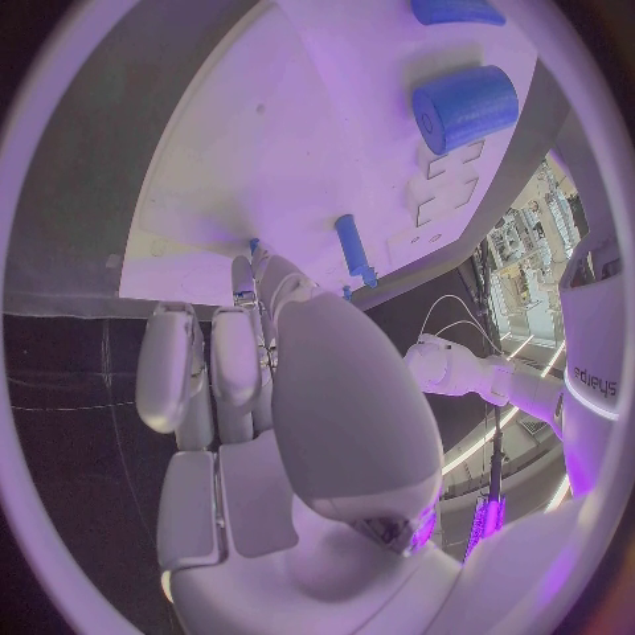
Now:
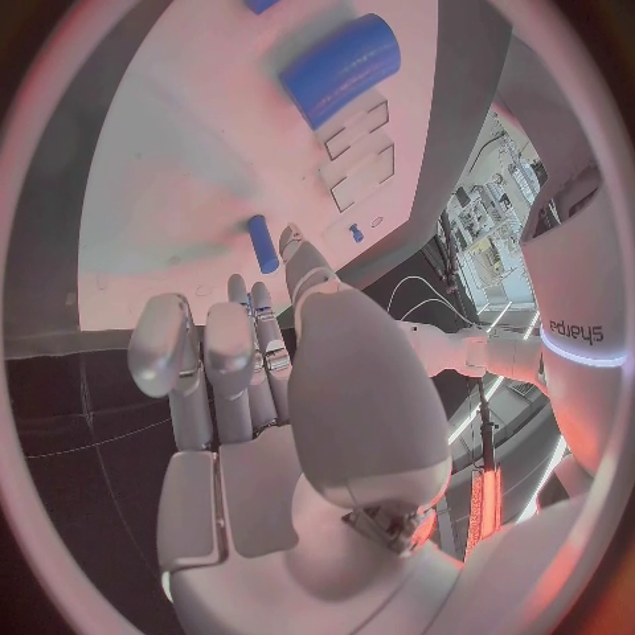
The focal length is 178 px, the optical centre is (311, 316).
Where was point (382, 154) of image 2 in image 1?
[467, 184]
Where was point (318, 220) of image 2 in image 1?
[389, 228]
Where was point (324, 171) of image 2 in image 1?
[414, 185]
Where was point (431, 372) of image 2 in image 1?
[459, 391]
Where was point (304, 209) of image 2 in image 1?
[383, 216]
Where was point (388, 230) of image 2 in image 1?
[438, 247]
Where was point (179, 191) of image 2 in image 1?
[281, 166]
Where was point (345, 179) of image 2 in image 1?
[433, 199]
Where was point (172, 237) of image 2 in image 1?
[255, 214]
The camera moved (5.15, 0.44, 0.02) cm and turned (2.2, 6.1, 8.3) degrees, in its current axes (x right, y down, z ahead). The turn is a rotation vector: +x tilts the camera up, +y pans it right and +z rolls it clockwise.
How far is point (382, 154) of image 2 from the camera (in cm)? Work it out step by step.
Match in image 1: (467, 184)
Lens distortion: too large to triangulate
Estimated depth ≈ 12.7 cm
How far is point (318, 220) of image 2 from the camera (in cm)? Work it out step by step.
Match in image 1: (389, 228)
Lens distortion: too large to triangulate
Estimated depth ≈ 20.1 cm
